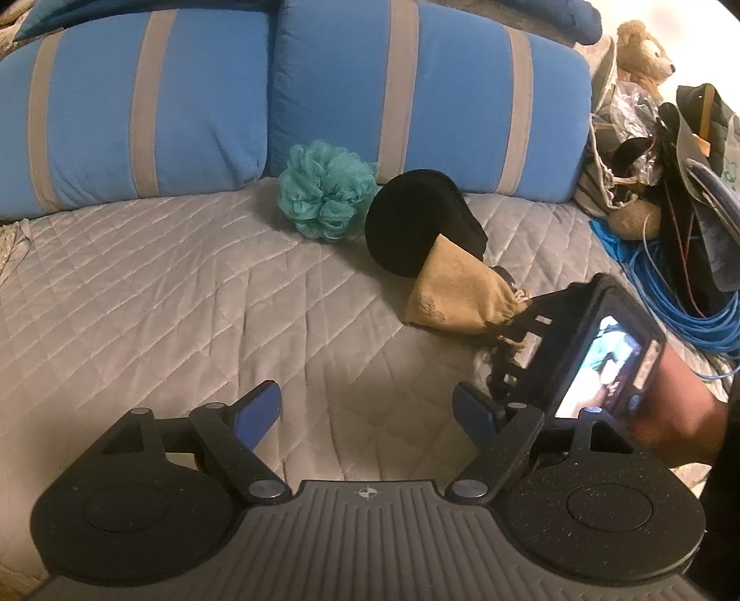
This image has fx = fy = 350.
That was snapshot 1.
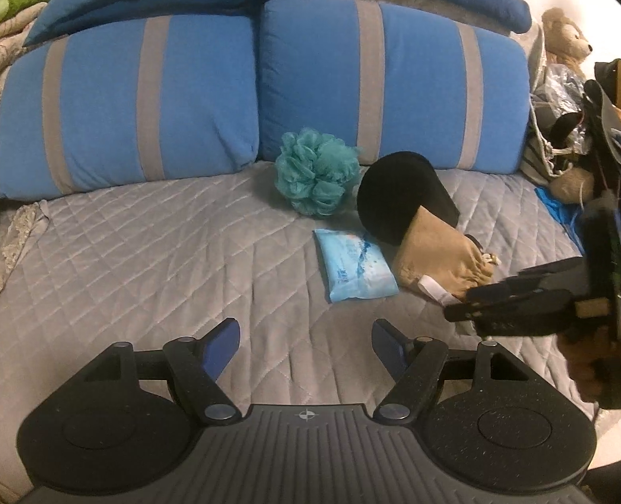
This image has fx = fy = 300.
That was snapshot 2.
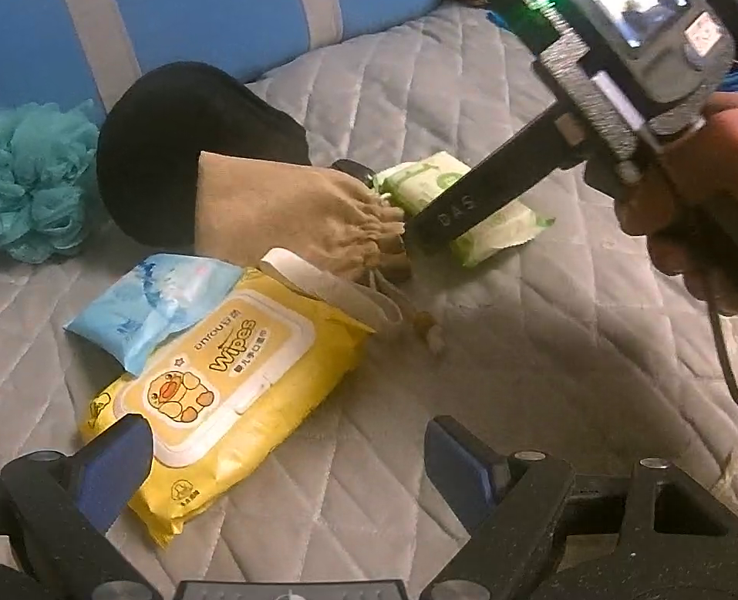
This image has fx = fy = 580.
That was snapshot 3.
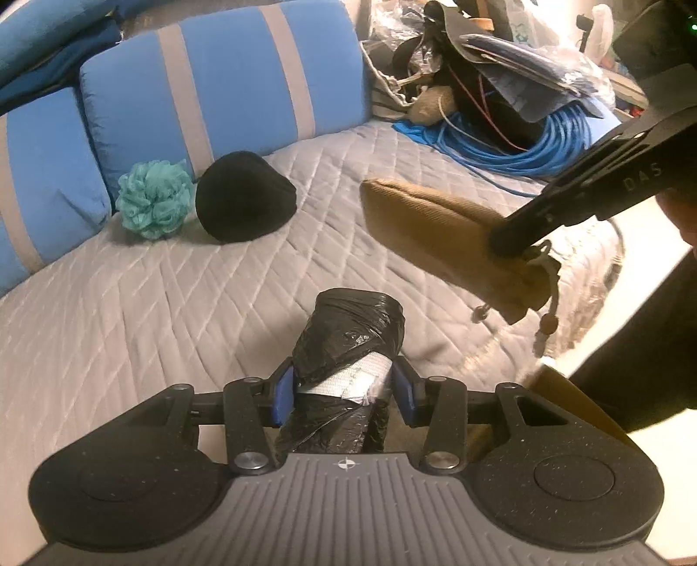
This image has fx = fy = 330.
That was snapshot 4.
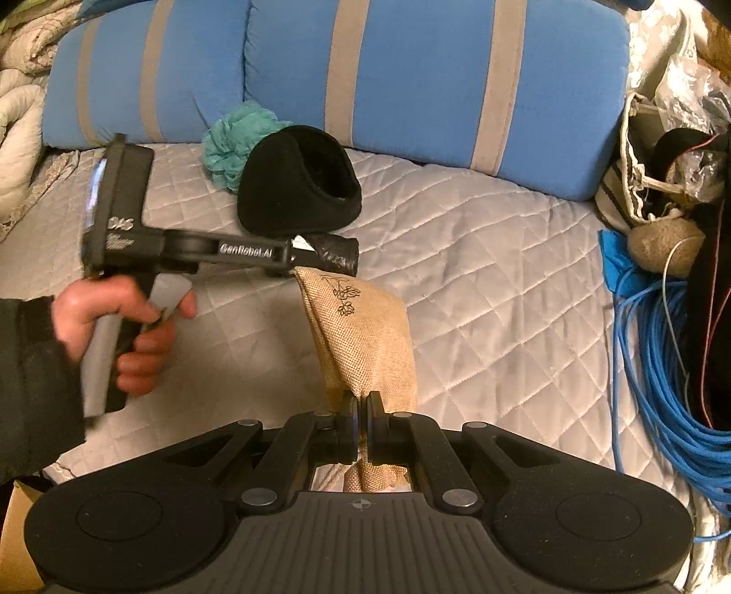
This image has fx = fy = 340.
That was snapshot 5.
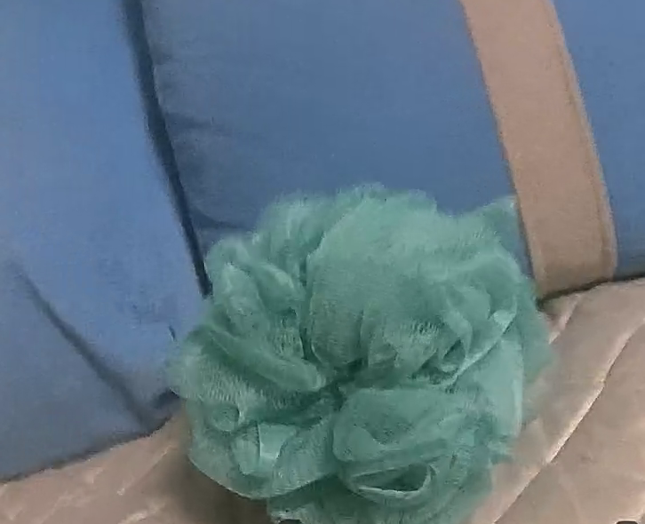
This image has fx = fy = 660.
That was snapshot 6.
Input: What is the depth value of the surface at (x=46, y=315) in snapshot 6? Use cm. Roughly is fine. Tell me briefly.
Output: 33 cm.
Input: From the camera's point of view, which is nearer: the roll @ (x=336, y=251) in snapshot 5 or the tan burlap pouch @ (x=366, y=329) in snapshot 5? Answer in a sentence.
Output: The tan burlap pouch is closer to the camera.
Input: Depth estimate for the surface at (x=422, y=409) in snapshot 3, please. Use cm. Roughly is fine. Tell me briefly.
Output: Estimated at 28 cm.
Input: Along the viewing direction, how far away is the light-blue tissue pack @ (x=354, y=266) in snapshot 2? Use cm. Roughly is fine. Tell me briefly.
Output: Looks like 34 cm.
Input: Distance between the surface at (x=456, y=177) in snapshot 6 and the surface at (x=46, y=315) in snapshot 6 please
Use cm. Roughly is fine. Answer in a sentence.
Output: The distance is about 22 cm.
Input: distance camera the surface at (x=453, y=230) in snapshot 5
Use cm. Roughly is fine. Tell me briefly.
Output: Estimated at 36 cm.
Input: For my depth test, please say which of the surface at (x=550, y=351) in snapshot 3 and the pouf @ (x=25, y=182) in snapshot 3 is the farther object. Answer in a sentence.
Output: I think the pouf @ (x=25, y=182) in snapshot 3.
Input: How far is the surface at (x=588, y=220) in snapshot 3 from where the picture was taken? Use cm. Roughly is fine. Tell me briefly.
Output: About 36 cm from the camera.
